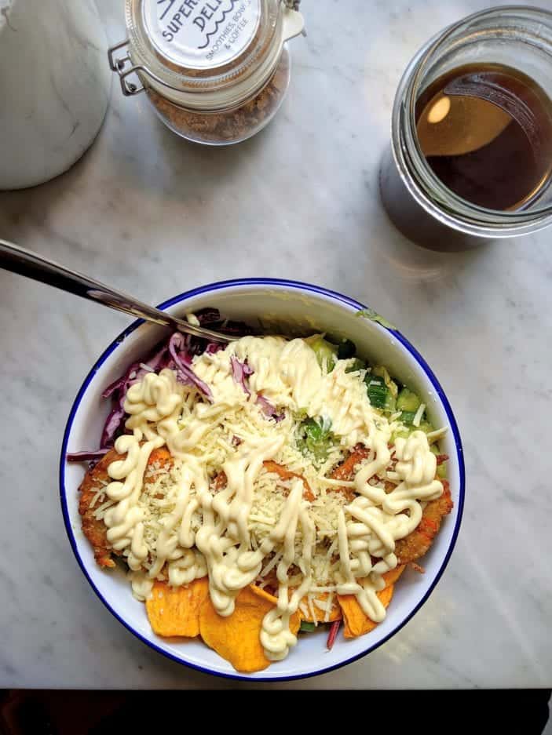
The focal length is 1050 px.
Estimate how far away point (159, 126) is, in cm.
59.7
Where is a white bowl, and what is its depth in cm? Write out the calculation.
Position in the image: (289, 319)
Edges: (242, 677), (283, 281)
Apparent span = sqrt((283 - 242)^2 + (677 - 281)^2) = 398 px
True span ≈ 19.8 cm
Depth = focal length * true span / apparent span = 1050 * 19.8 / 398 = 52.2 cm
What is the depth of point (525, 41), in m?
0.555
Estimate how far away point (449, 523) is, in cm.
51.5
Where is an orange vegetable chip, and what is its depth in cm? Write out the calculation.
Position in the image: (241, 629)
Edges: (215, 650), (276, 600)
Apparent span = sqrt((276 - 215)^2 + (650 - 600)^2) = 79 px
True span ≈ 3.9 cm
Depth = focal length * true span / apparent span = 1050 * 3.9 / 79 = 51.8 cm
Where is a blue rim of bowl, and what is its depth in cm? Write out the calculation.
Position in the image: (298, 288)
Edges: (198, 288), (339, 667)
Apparent span = sqrt((339 - 198)^2 + (667 - 288)^2) = 404 px
True span ≈ 20.2 cm
Depth = focal length * true span / apparent span = 1050 * 20.2 / 404 = 52.5 cm
